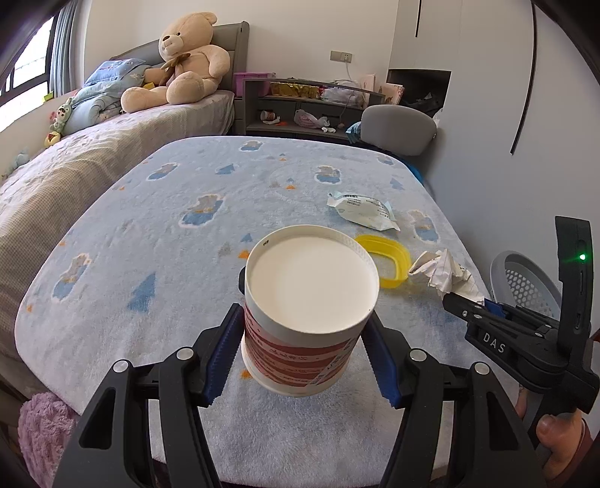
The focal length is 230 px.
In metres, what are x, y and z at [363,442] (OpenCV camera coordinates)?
(0.046, 0.139, 0.127)

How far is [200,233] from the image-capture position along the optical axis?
275 mm

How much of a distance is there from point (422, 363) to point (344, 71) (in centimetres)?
203.1

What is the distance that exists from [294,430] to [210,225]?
0.835 feet

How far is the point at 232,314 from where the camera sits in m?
0.104

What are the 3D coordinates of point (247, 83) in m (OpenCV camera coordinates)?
(-0.303, -0.970, 1.008)

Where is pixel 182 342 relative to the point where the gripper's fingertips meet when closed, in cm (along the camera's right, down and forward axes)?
(-10.3, 4.0, 4.2)

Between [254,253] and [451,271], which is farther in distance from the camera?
[451,271]

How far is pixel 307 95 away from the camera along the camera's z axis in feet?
4.695

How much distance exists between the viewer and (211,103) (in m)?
1.006

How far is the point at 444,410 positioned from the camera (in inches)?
5.53

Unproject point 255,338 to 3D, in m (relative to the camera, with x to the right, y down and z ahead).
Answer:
(-0.021, 0.037, 0.099)

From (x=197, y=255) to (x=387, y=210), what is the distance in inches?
10.23

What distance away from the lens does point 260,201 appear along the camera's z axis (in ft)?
1.107

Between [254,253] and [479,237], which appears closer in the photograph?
[254,253]

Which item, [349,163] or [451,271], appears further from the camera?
[349,163]

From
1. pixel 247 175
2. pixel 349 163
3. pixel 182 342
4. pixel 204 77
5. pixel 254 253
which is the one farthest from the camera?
pixel 204 77

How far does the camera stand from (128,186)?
35.5 centimetres

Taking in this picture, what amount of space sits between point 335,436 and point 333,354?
9.7cm

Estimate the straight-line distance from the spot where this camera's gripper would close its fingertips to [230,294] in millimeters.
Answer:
109

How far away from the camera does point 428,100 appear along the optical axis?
112.3 centimetres

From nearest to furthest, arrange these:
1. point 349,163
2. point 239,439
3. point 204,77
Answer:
point 239,439, point 349,163, point 204,77

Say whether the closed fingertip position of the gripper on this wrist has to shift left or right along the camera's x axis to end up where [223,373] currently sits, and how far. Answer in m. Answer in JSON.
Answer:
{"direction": "left", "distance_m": 0.031}

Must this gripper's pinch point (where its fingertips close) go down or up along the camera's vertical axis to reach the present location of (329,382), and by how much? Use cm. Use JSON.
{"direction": "down", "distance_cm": 3.8}

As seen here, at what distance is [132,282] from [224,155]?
365 millimetres

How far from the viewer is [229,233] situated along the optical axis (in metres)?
0.278

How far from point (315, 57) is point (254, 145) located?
153.3 centimetres
